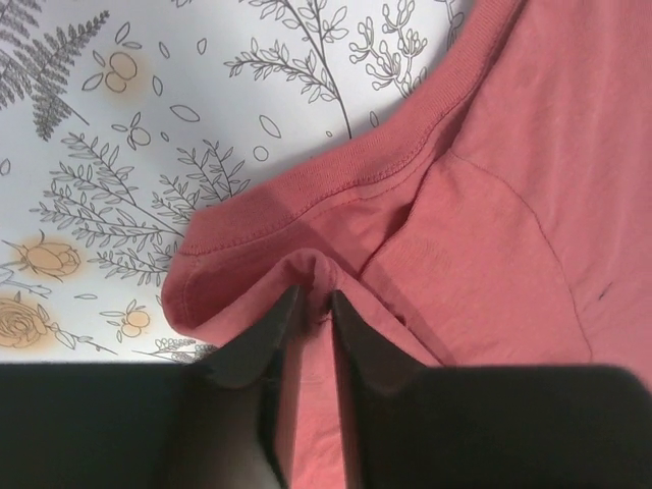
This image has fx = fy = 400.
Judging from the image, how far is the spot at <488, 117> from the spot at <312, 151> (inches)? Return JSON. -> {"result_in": 2.9}
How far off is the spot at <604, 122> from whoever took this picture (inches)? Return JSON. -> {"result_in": 7.3}
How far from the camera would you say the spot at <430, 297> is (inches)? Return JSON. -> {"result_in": 8.3}
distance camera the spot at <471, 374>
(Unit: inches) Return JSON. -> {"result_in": 1.3}
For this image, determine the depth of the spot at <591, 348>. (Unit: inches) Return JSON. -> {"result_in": 10.9}
